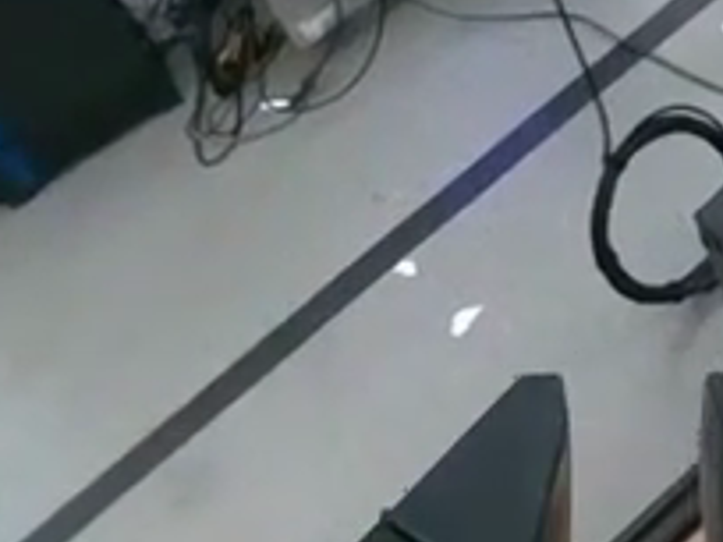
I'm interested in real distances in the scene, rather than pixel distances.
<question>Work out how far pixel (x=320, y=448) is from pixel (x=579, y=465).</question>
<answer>That's roughly 44 cm.</answer>
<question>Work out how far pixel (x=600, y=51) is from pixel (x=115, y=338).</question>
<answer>That's roughly 107 cm.</answer>
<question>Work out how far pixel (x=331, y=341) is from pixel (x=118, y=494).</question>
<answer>That's roughly 43 cm.</answer>
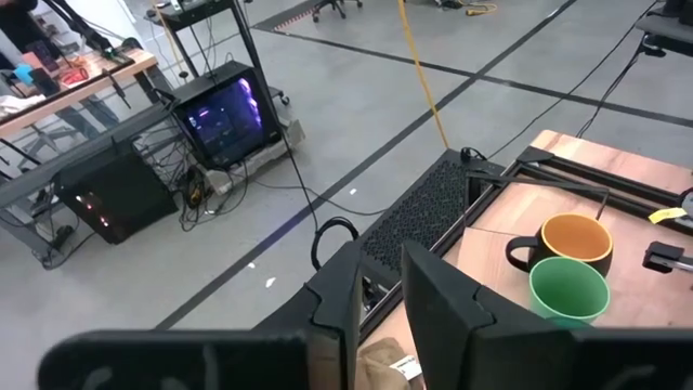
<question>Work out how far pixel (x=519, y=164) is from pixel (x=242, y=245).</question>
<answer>That's roughly 165 cm.</answer>
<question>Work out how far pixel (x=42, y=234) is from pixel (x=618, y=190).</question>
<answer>That's roughly 309 cm.</answer>
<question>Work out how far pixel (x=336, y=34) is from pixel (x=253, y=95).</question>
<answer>That's roughly 258 cm.</answer>
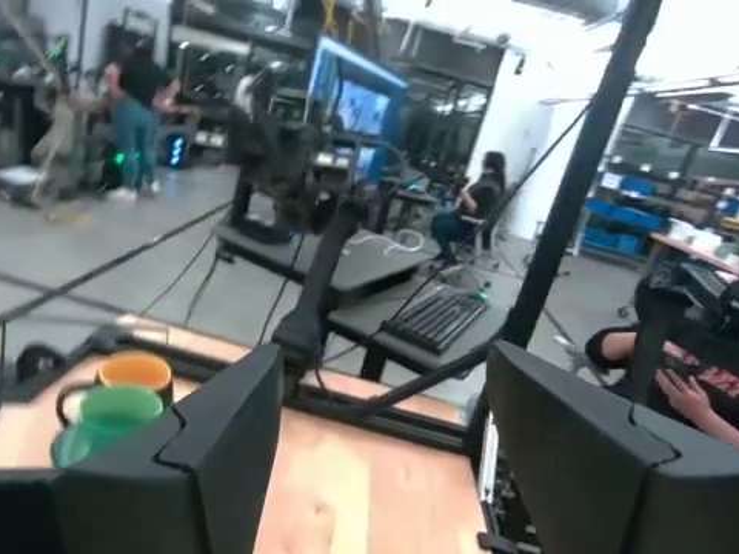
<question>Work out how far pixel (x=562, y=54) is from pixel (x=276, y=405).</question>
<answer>That's roughly 574 cm.</answer>
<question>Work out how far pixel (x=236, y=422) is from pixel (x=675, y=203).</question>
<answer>That's roughly 619 cm.</answer>
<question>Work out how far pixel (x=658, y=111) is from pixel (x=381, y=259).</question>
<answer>That's roughly 501 cm.</answer>
